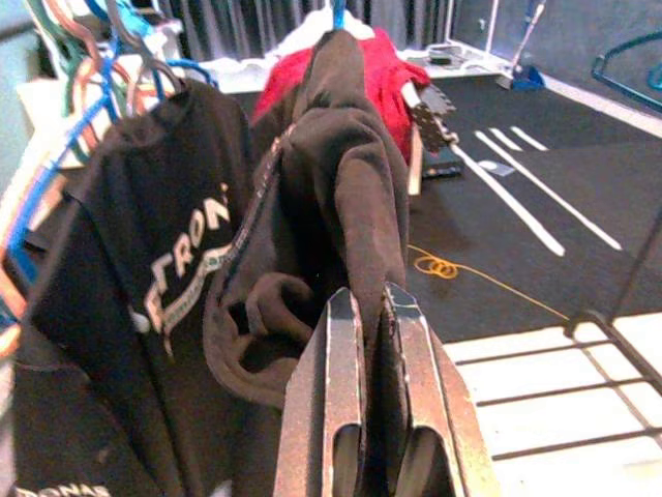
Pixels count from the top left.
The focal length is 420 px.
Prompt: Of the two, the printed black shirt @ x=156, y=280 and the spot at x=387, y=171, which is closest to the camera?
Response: The closer one is the spot at x=387, y=171.

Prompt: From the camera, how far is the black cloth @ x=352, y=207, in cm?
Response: Maybe 11.8 centimetres.

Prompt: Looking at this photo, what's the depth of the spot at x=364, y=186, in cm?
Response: 12.6 centimetres or so.

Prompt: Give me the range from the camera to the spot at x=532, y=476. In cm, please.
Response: I'd estimate 83.5 centimetres.

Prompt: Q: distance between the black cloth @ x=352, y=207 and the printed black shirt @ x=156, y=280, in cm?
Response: I'd say 24.5 centimetres.

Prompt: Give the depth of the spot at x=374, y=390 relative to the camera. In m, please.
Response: About 0.080 metres from the camera.

